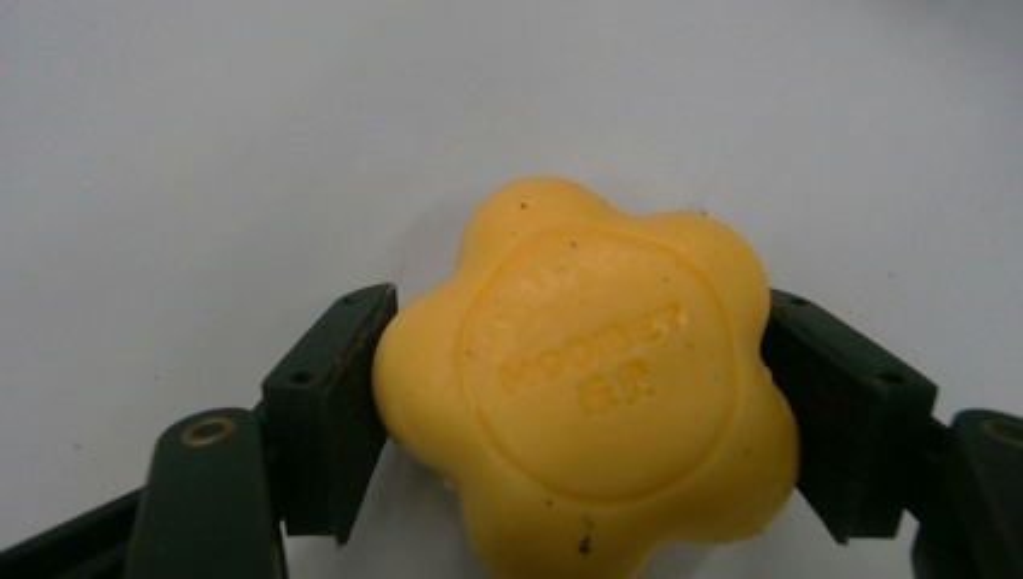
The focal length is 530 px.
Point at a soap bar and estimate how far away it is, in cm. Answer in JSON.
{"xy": [573, 389], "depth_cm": 6.3}
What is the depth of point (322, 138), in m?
0.12
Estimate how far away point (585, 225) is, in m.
0.08
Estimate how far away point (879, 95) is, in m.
0.13
